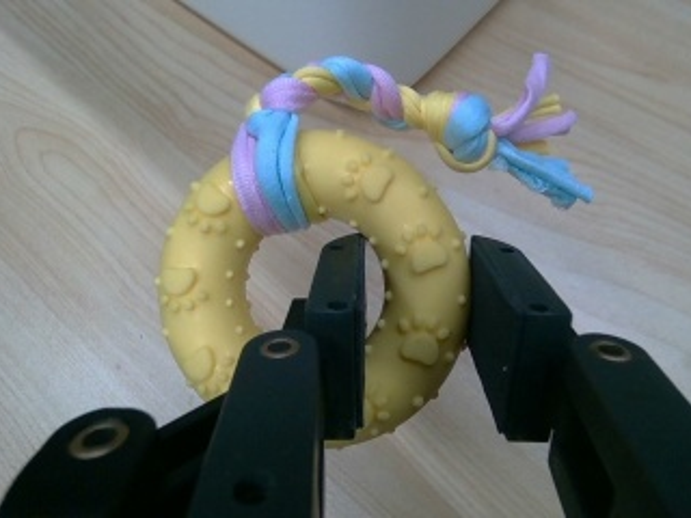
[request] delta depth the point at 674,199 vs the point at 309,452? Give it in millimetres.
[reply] ~147 mm
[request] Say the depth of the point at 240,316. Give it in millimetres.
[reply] ~100 mm
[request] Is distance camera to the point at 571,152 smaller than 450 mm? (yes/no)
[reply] yes
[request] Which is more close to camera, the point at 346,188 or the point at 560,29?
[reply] the point at 346,188
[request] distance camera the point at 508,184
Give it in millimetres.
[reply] ~211 mm
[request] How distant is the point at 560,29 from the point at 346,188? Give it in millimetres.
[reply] ~215 mm
